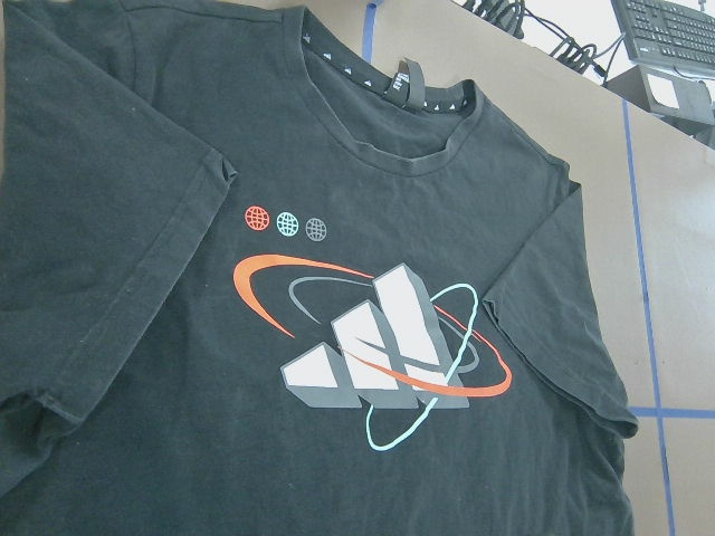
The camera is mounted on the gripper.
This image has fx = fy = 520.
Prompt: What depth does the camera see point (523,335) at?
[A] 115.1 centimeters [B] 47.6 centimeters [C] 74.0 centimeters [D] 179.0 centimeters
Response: [B] 47.6 centimeters

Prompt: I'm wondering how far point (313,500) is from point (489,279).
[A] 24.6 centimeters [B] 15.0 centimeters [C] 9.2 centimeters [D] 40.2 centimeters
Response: [A] 24.6 centimeters

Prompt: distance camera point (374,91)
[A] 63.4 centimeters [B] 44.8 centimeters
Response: [B] 44.8 centimeters

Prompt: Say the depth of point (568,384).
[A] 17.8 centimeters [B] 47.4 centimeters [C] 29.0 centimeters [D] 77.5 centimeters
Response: [B] 47.4 centimeters

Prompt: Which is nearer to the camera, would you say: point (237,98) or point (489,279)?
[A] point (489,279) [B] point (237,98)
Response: [B] point (237,98)

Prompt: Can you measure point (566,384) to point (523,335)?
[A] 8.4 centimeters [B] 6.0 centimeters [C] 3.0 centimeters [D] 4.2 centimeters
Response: [B] 6.0 centimeters

